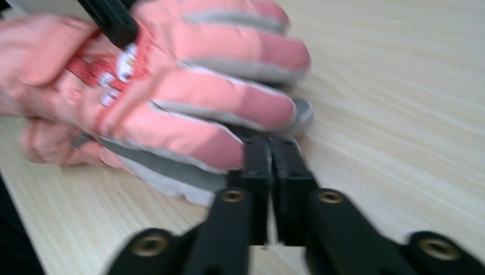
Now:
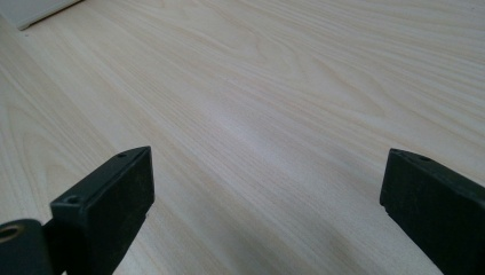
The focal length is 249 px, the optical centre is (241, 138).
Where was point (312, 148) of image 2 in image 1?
hidden
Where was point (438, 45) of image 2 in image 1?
[391, 44]
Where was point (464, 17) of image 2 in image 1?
[413, 22]
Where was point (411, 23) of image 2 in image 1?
[371, 28]
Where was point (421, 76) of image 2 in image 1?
[375, 68]
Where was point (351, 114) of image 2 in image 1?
[318, 98]
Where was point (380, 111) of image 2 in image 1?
[340, 96]
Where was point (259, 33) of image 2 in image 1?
hidden
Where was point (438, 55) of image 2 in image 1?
[390, 52]
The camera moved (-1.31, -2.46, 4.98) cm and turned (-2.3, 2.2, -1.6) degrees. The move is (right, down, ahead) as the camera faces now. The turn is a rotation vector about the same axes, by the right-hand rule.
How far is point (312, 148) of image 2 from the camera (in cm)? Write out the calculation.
Match in image 1: hidden, so can't triangulate
Depth: about 15.1 cm
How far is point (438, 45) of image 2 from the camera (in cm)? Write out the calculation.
Match in image 1: (391, 44)
Lens distortion: small
Corrected for the turn = (391, 44) rotated by (2.3, -2.2, 1.6) degrees = (383, 39)
Shift in x = 383 - 438 = -55 px
Pixels from centre = 383 - 241 = 142 px
Depth = (focal length * move right - pixels from centre * move ahead) / shift = (249 * (-1.31) - 142 * 4.98) / (-55) = (-326.19 - 707.16) / (-55) = -1033.35 / (-55) = 18.8 cm
